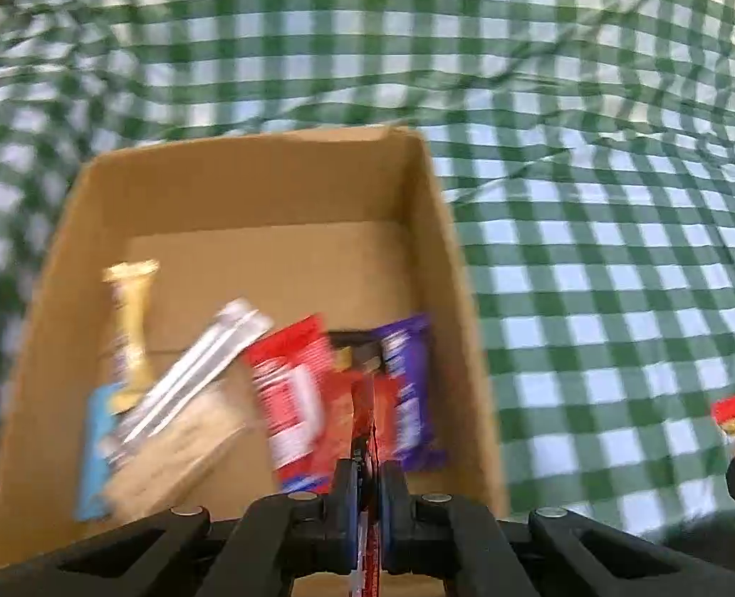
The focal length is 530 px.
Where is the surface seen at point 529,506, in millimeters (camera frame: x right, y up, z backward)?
(120, -151, -355)

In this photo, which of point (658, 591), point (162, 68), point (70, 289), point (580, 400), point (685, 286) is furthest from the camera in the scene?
point (162, 68)

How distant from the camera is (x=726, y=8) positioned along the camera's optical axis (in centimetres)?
56.9

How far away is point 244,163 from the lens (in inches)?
16.90

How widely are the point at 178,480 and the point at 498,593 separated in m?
0.303

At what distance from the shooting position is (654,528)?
0.328m

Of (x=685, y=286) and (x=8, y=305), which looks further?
(x=685, y=286)

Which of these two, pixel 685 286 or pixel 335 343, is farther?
pixel 685 286

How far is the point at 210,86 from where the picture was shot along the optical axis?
627 mm

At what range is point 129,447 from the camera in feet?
1.127

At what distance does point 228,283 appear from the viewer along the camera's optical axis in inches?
17.66

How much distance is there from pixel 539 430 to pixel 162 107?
57.1 centimetres

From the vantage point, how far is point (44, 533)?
0.267 metres

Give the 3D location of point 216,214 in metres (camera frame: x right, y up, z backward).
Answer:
(-0.138, 0.078, -0.470)

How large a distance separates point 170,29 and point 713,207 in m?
0.706

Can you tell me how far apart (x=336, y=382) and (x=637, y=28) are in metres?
0.628

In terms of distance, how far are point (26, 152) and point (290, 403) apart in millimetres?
372

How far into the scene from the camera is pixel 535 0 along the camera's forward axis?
22.50 inches

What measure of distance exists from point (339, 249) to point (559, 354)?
21.4 cm

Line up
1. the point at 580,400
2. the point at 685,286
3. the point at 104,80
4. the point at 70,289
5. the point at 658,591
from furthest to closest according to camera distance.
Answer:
the point at 104,80, the point at 685,286, the point at 580,400, the point at 70,289, the point at 658,591

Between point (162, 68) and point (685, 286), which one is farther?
point (162, 68)

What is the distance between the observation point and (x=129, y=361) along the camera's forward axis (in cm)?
37.0

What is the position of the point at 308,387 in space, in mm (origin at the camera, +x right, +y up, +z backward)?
(-41, -62, -364)
